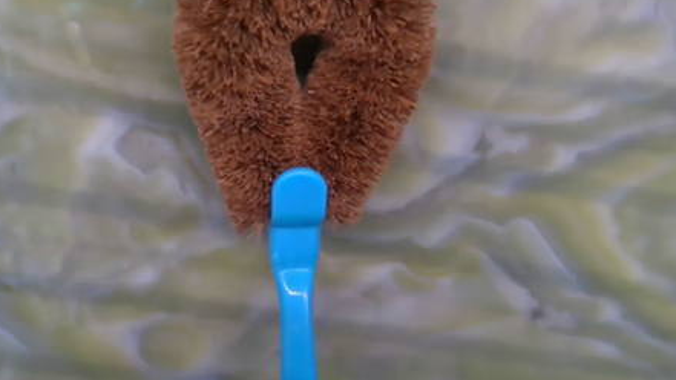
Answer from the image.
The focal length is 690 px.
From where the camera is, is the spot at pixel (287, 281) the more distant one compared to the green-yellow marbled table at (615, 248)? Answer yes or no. no
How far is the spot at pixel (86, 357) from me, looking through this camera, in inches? 11.5 in
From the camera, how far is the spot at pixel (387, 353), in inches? 11.8 in
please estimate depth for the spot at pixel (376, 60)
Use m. 0.193 m
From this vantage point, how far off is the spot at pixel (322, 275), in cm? 28.1 cm
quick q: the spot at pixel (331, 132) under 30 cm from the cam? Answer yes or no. yes
